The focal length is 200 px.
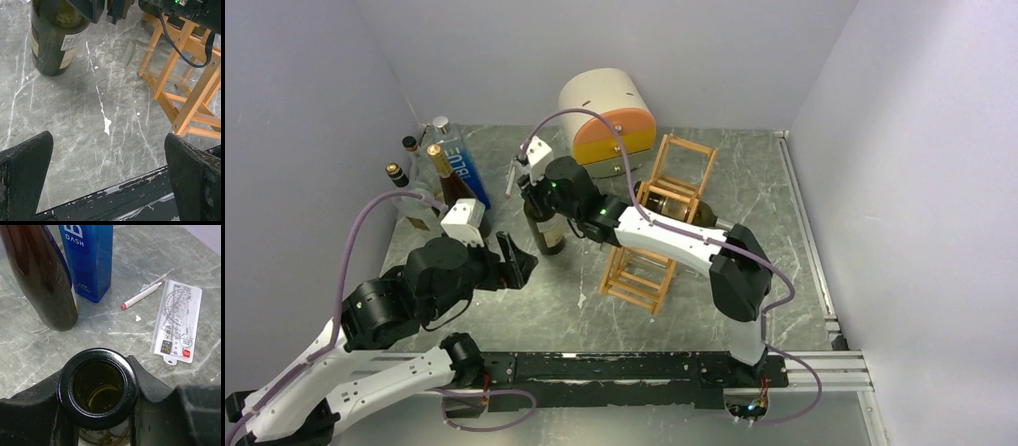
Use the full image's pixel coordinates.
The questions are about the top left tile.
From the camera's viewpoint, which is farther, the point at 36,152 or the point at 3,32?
the point at 3,32

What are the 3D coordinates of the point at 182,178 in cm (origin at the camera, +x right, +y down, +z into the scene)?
(4.0, 3.8, 10.9)

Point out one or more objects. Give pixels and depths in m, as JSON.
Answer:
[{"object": "rack", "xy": [198, 87], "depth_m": 0.274}, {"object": "bottle", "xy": [55, 43], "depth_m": 0.274}]

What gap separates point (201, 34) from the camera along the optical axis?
457 millimetres

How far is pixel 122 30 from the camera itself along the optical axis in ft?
1.599

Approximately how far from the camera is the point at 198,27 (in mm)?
464

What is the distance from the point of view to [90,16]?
19.3 cm

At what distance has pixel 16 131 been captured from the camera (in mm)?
362

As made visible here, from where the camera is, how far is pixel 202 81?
0.268 m

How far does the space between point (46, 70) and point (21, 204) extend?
30.2cm

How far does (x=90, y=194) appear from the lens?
1.279 ft

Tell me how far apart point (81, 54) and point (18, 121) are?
190 millimetres

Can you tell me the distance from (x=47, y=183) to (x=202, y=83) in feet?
1.024

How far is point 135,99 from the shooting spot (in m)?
0.466

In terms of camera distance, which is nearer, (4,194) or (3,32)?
(4,194)

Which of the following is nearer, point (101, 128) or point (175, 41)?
point (175, 41)

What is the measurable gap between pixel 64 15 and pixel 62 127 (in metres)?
0.220

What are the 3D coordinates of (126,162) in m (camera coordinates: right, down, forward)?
(0.036, 0.113, 0.429)
